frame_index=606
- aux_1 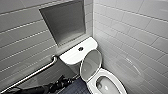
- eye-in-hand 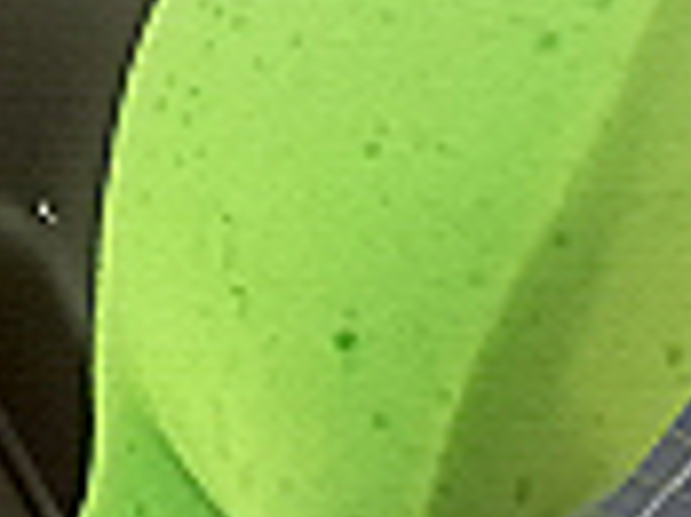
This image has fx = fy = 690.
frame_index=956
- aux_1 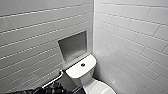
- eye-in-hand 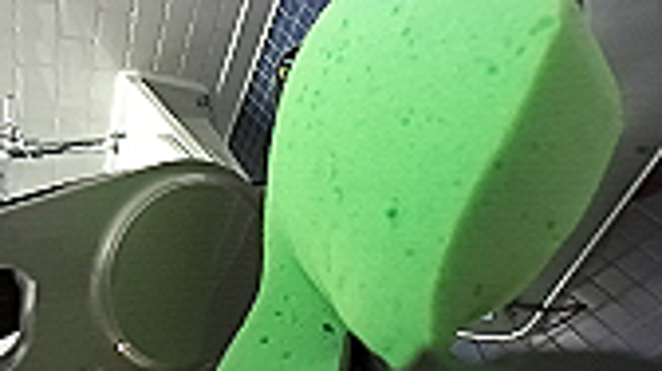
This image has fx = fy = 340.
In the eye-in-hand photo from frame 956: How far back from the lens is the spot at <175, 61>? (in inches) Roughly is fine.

46 inches

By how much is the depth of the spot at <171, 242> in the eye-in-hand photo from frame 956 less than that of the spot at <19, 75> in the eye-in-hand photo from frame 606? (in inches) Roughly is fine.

4 inches

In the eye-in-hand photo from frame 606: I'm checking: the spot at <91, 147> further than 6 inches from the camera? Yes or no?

Yes

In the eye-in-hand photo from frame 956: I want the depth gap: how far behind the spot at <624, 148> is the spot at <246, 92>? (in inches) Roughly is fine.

36 inches

